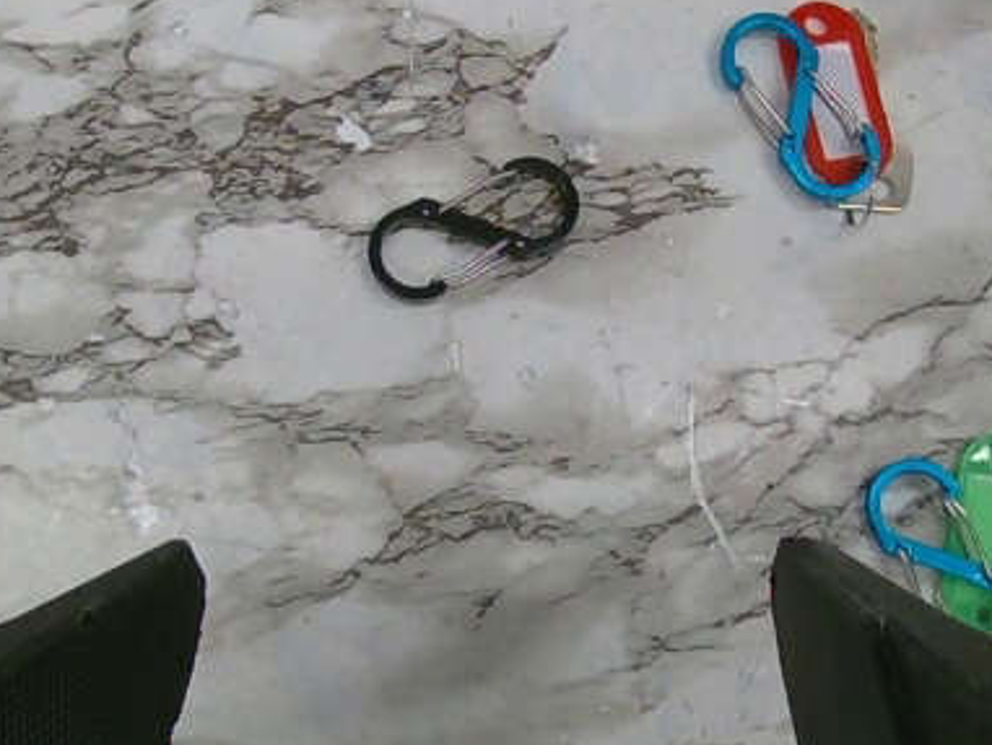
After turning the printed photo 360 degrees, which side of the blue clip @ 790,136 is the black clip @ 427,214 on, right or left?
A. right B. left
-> B
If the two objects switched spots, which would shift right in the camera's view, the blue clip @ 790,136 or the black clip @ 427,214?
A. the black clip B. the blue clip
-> A
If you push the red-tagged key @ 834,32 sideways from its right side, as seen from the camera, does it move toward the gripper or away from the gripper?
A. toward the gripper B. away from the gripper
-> A
